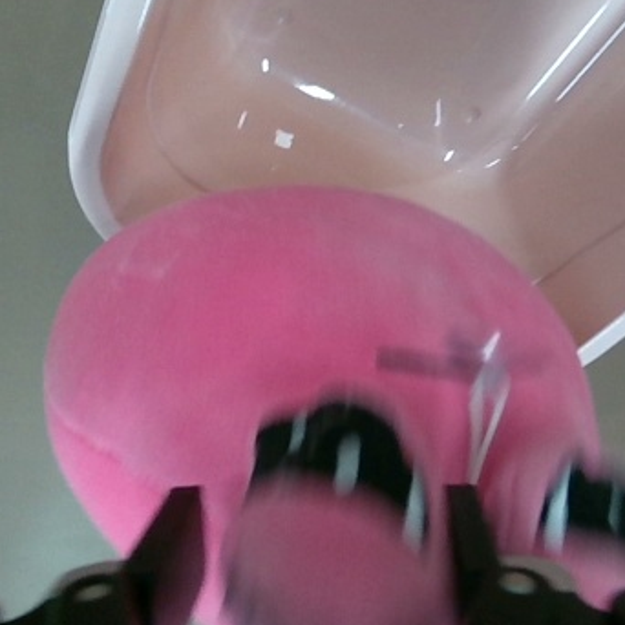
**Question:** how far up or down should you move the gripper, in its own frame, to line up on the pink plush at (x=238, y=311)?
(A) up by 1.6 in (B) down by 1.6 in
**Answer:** A

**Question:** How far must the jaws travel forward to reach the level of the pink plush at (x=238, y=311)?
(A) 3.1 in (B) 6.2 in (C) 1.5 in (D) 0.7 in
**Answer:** C

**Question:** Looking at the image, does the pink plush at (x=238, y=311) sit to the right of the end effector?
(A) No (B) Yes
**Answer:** A

